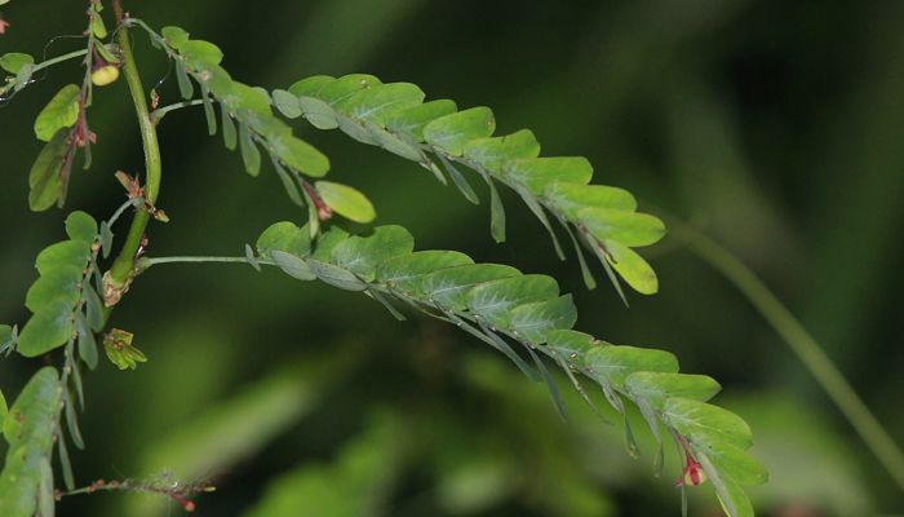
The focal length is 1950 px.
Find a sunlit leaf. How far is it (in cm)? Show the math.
Position in the image: (461, 282)
Endpoints: (419, 290), (518, 270)
Span in the image = sqrt((518 - 419)^2 + (290 - 270)^2) = 101 px
True span: about 1.3 cm
Depth = focal length * true span / span in the image = 1950 * 1.3 / 101 = 25.1 cm
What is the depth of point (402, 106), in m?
0.248
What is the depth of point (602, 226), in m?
0.251
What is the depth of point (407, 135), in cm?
24.9
